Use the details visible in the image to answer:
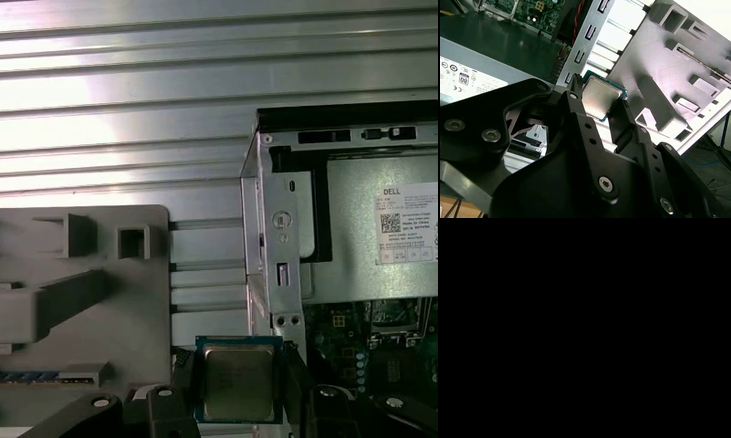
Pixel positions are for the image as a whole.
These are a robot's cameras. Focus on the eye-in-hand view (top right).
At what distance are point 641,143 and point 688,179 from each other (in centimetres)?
2.9

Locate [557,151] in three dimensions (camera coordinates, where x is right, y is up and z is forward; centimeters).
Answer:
(-1.2, -1.9, 7.7)

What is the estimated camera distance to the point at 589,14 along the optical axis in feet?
0.445

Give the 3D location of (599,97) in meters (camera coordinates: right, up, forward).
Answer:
(0.012, 0.009, 0.148)

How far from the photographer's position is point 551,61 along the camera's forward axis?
0.754 ft

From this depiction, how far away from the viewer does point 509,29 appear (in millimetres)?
253

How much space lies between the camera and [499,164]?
0.218ft

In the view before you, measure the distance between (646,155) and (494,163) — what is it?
7.0cm

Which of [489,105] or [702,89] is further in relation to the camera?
[702,89]

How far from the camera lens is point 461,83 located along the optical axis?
7.25 inches

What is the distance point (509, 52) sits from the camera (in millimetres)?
196

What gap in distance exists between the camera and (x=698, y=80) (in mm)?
331

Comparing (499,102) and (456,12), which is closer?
(499,102)

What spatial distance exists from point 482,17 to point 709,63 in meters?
0.379

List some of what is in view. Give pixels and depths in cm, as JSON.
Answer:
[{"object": "cpu", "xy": [600, 97], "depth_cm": 14.9}]

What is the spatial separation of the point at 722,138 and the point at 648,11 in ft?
3.996

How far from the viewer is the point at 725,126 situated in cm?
117.3

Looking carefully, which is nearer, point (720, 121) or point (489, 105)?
point (489, 105)
